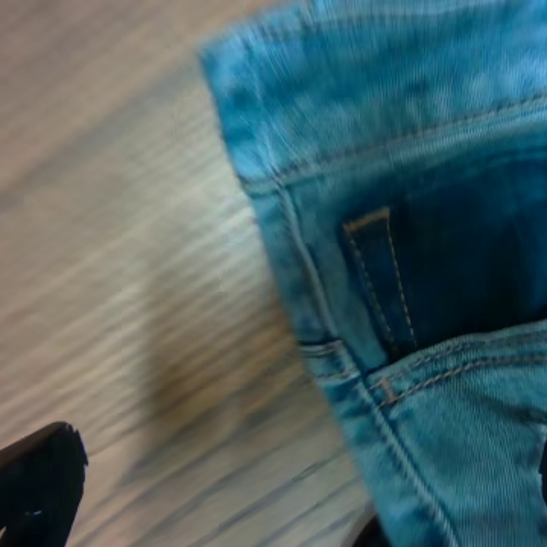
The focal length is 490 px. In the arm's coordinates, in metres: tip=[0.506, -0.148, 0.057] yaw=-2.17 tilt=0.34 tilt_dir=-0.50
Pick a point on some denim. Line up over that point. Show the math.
Denim: at (517, 161)
Going straight down, the gripper lands at: (318, 376)
Offset right in the image ≈ 0.053 m
Offset up in the image ≈ 0.061 m
Image right, in the arm's axes = (cos(yaw), sin(yaw)) = (cos(-2.17), sin(-2.17)) = (-0.564, -0.826)
Image up, in the arm's axes = (-sin(yaw), cos(yaw)) = (0.826, -0.564)
Move = offset right × image right + offset up × image up = 0.053 × (-0.564, -0.826) + 0.061 × (0.826, -0.564) = (0.020, -0.078) m
Target = tip + move = (0.506, -0.148) + (0.020, -0.078) = (0.526, -0.226) m
Distance to move = √(0.020² + (-0.078)²) = 0.081 m
Already lined up (within 0.02 m)? 0.081 ≥ 0.02, so no
